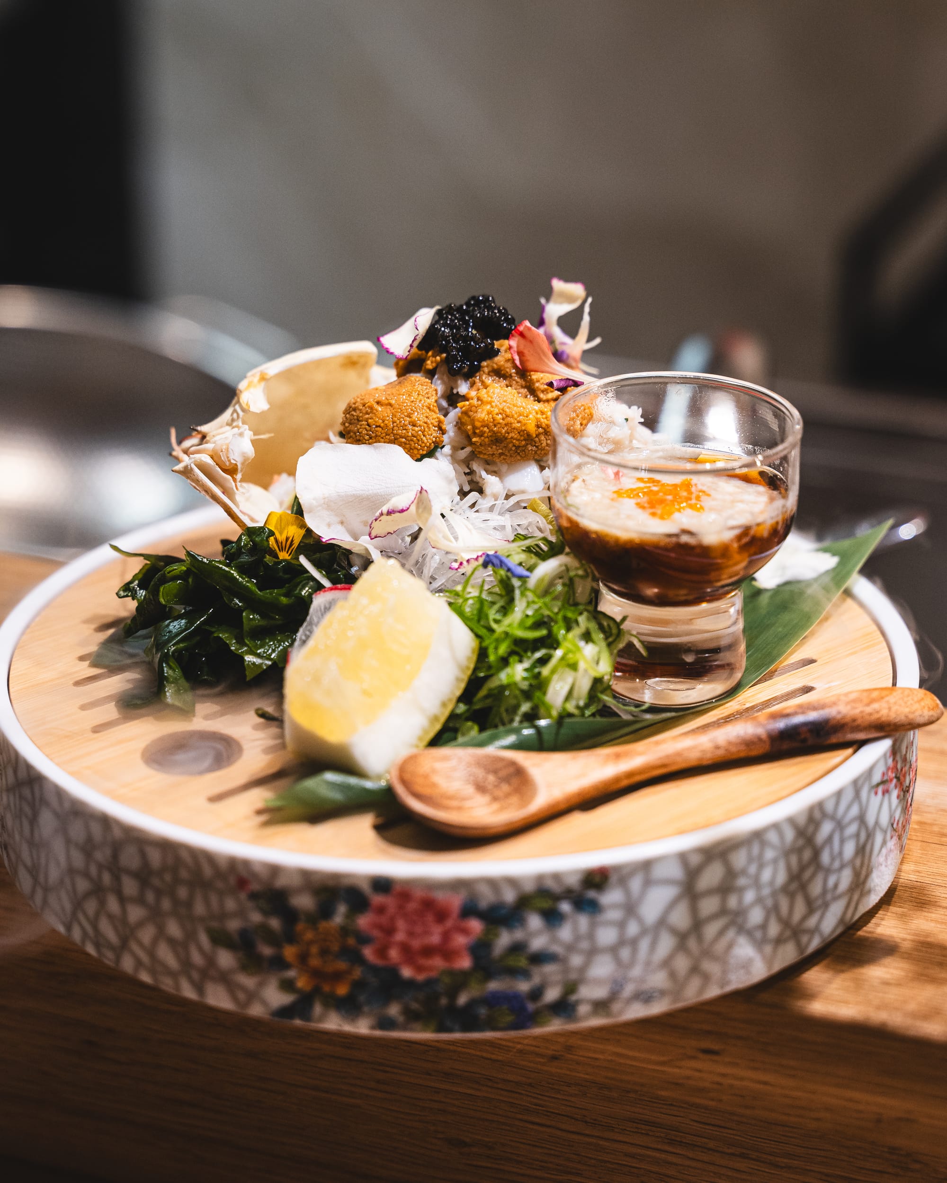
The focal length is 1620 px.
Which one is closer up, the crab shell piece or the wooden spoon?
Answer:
wooden spoon
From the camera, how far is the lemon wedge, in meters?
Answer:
0.347
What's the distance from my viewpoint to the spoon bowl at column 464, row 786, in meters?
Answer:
0.337
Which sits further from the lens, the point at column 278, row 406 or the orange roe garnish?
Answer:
point at column 278, row 406
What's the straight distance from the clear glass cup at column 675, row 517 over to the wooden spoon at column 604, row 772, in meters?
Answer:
0.064
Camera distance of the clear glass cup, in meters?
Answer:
0.370
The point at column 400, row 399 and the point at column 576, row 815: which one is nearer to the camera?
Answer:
point at column 576, row 815
